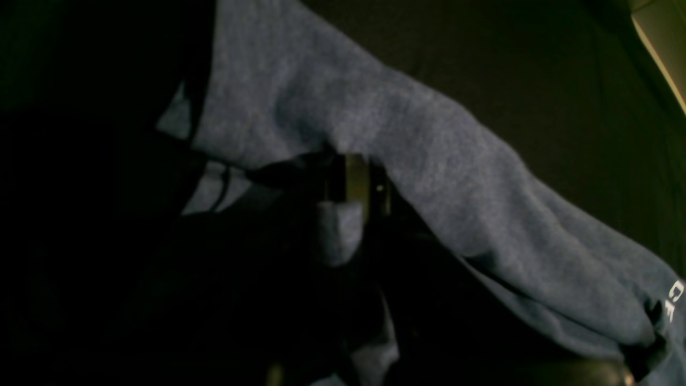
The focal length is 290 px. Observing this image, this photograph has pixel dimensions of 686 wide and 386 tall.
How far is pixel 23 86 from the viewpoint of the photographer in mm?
89

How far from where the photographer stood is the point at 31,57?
92 mm

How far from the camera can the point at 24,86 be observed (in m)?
0.090
